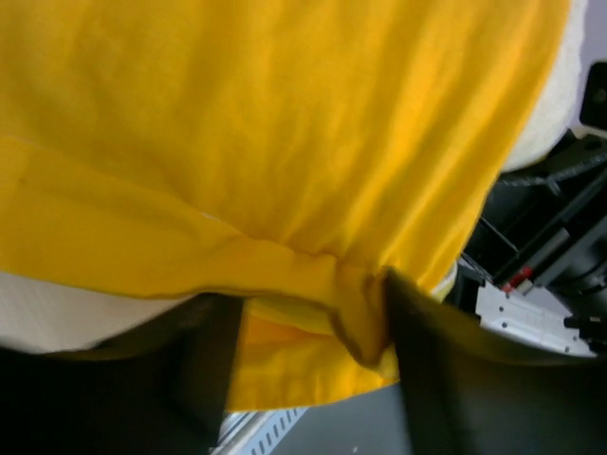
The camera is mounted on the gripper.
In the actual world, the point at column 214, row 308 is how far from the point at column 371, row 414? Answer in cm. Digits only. 56
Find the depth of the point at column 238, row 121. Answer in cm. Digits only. 11
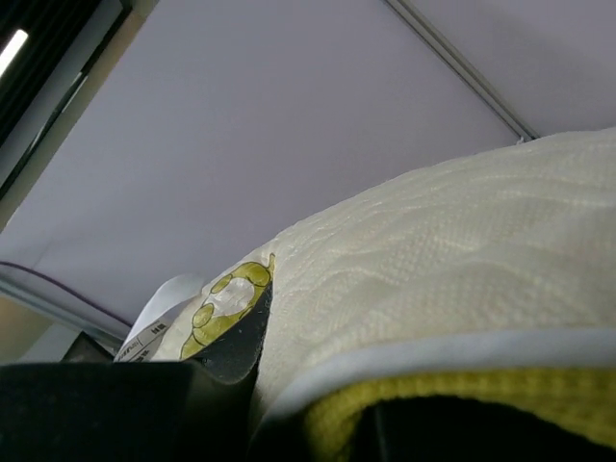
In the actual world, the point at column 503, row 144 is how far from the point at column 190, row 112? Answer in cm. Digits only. 83
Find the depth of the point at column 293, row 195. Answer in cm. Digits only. 91
